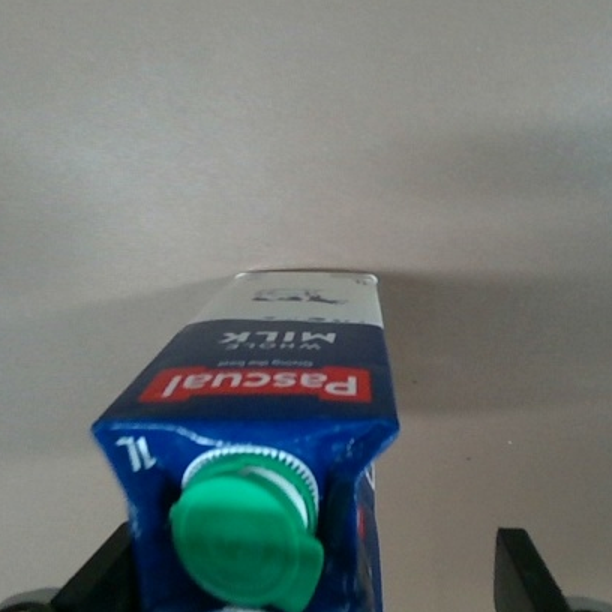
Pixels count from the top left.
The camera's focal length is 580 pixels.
Gripper needs to face the milk located at 272,423. What's the shift across and up/down, in millimetres? Answer: left by 10, up by 45
